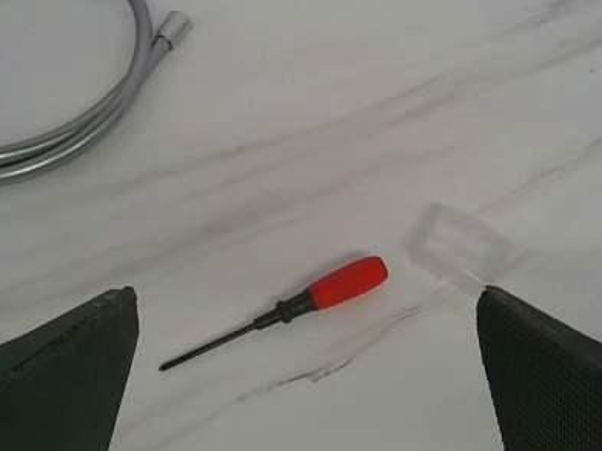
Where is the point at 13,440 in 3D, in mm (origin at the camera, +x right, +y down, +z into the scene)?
(-47, 35, 99)

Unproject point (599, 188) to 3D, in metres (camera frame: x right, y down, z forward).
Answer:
(0.250, -0.031, 0.500)

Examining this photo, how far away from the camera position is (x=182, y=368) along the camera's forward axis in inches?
15.55

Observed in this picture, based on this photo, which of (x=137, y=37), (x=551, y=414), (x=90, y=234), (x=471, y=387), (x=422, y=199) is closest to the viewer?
(x=551, y=414)

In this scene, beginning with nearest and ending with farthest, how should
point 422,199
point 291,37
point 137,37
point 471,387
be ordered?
1. point 471,387
2. point 422,199
3. point 137,37
4. point 291,37

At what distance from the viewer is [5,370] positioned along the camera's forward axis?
0.098 m

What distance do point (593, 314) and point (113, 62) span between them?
0.437m

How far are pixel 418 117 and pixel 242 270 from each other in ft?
0.684

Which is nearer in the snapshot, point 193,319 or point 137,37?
point 193,319

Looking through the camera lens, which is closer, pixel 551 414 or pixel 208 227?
pixel 551 414

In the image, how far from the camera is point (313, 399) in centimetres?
39.2

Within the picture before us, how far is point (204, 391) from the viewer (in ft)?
1.275

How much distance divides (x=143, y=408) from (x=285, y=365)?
0.309 feet

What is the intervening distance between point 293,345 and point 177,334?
0.078 m

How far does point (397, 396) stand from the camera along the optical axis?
0.398m

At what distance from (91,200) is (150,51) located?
14.0 centimetres

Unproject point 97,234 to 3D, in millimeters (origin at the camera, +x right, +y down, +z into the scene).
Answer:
(-148, 7, 439)

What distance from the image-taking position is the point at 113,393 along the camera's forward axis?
14.0 cm

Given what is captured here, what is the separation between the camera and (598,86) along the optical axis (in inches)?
22.01

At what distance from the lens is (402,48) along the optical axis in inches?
22.06

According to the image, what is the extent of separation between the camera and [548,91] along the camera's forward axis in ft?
1.804

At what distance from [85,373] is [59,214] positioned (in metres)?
0.348
